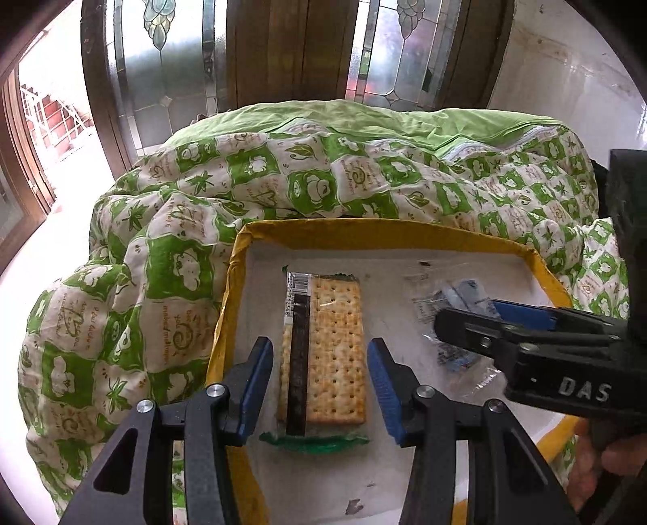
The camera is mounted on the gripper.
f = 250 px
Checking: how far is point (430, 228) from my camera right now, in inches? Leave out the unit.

6.7

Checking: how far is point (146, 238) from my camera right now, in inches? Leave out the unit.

4.8

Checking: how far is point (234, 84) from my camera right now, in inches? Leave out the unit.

24.5

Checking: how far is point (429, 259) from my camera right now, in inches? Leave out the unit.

7.2

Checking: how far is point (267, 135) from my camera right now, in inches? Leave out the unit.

7.8

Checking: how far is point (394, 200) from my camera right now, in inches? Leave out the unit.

7.6

